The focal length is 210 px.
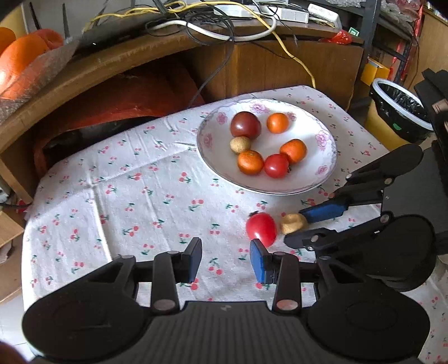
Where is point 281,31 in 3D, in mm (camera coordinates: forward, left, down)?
(288, -104, -297)

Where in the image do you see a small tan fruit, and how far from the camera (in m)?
(293, 223), 0.198 m

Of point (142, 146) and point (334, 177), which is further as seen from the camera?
point (142, 146)

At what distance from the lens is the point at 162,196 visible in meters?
0.240

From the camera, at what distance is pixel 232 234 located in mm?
215

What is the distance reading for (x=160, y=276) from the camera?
0.078 metres

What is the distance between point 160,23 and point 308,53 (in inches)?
11.84

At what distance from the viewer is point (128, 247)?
0.659 feet

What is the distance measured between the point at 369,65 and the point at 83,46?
108.7 cm

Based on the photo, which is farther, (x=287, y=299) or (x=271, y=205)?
(x=271, y=205)

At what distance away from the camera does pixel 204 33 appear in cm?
22.2

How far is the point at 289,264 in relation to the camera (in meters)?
0.090

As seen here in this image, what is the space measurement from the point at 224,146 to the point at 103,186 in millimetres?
173

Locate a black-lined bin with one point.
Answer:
(397, 112)

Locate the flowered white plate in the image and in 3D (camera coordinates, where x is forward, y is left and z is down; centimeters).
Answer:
(322, 179), at (21.5, -10.7, -1.6)

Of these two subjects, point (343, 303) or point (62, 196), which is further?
point (62, 196)

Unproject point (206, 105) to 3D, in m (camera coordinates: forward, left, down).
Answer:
(0.328, 0.032, -0.148)

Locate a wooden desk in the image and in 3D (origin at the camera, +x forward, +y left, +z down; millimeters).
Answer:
[139, 56], at (202, 106, -171)

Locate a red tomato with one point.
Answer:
(261, 229)

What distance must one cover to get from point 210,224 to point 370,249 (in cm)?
15.9

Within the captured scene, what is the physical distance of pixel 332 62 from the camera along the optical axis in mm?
388

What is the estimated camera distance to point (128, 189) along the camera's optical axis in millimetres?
244
